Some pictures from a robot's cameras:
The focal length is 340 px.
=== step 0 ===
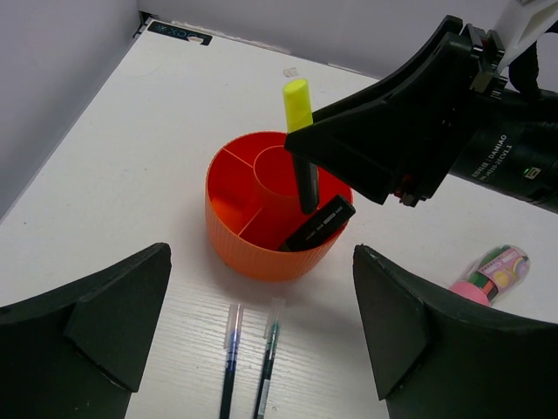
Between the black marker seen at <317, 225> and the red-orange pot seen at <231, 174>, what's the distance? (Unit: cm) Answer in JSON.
{"result_cm": 11.1}
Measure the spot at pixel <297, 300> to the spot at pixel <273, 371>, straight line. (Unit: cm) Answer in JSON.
{"result_cm": 7.8}
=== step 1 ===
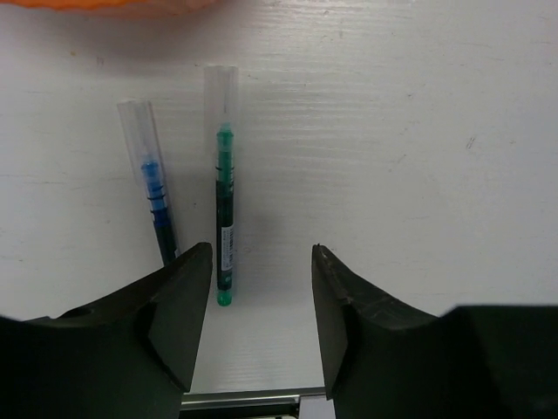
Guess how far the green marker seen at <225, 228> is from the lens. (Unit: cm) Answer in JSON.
{"result_cm": 19.3}
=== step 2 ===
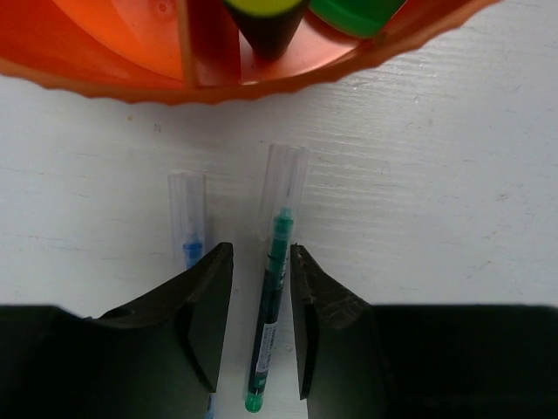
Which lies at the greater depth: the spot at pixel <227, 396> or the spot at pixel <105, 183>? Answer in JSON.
{"result": "spot at pixel <227, 396>"}
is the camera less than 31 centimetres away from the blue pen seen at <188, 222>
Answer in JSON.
{"result": true}
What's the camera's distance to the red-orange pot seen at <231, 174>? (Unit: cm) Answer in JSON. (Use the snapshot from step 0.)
{"result_cm": 36.9}
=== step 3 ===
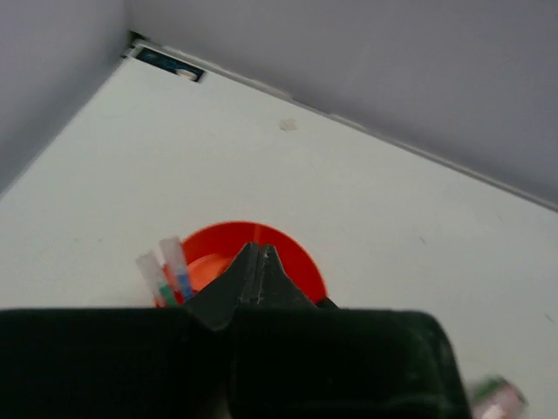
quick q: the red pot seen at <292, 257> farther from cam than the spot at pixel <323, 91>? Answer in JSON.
{"result": false}
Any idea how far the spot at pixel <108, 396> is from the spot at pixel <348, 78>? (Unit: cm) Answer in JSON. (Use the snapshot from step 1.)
{"result_cm": 16.3}
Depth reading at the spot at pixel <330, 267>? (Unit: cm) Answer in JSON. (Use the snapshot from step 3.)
{"result_cm": 43.0}
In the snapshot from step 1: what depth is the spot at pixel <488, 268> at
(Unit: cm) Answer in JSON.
{"result_cm": 23.7}
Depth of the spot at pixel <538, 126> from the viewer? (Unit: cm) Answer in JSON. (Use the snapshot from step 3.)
{"result_cm": 52.4}
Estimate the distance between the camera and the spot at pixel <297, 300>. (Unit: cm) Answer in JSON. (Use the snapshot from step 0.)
{"result_cm": 37.9}
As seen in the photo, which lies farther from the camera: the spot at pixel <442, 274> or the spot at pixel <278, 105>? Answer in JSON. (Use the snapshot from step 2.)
{"result": "spot at pixel <442, 274>"}
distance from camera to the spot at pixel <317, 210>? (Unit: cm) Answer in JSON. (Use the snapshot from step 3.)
{"result_cm": 47.1}
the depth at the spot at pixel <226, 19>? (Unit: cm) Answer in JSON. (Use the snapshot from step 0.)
{"result_cm": 63.6}
